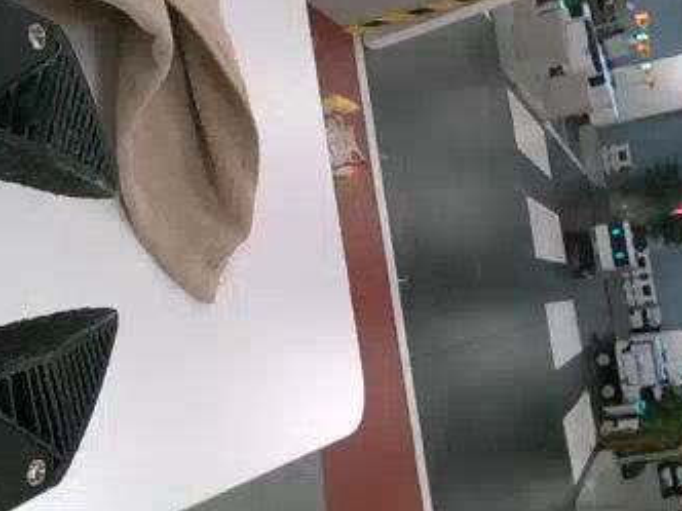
1. Quick one: depth of point column 418, row 156?
3.88 m, roughly.
2. Please verify whether the lens is less than 10 m from point column 494, row 177.
yep
3. Given point column 444, row 200 and point column 247, row 48, return the one farther from the camera.
Point column 444, row 200 is further.
4. What's the straight distance from point column 42, row 292 over to point column 418, row 156?
Close to 3.61 m.
5. what is distance of point column 296, row 171 to the camera
Point column 296, row 171 sits about 0.57 m away.
